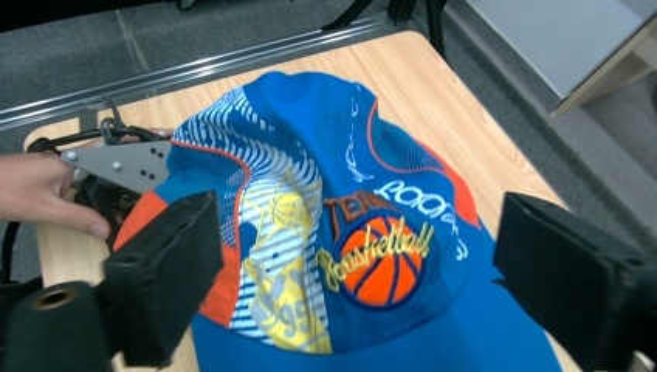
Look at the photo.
[request] What distance separates the spot at pixel <116, 84> from the camera?
(A) 254 cm
(B) 121 cm
(C) 534 cm
[reply] B
[request] Checking: how far is the cap seen at <349, 225> from my camera right now?
(A) 11 cm
(B) 17 cm
[reply] A
[request] What's the depth to the spot at pixel <581, 68>?
(A) 19 cm
(B) 123 cm
(C) 66 cm
(D) 35 cm
[reply] B
[request] The spot at pixel <233, 175> is how far from the camera?
(A) 17 cm
(B) 36 cm
(C) 8 cm
(D) 4 cm
[reply] A
[request] Could you estimate how far the spot at pixel <395, 270> is from the camera?
(A) 3 cm
(B) 7 cm
(C) 5 cm
(D) 11 cm
[reply] D
[request] nearer the camera? the spot at pixel <109, 282> or the spot at pixel <307, 19>
(A) the spot at pixel <109, 282>
(B) the spot at pixel <307, 19>
[reply] A
